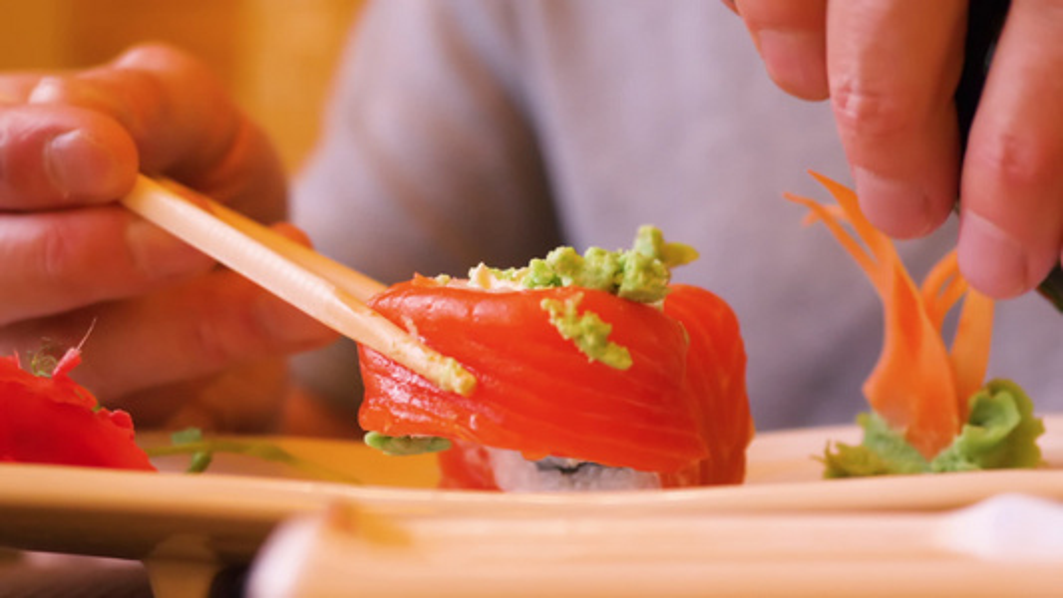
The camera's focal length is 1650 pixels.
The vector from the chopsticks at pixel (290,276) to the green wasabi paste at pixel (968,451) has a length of 0.101 m.
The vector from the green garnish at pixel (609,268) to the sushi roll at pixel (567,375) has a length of 0.015 m.
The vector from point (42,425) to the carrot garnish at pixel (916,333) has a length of 0.133 m.
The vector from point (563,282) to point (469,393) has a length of 0.019 m.
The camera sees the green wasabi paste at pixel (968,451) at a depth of 0.240 m.
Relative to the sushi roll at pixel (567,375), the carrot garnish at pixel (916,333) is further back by 0.049 m.
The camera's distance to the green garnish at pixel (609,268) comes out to 0.214 m.
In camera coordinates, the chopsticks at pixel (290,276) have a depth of 0.227 m.
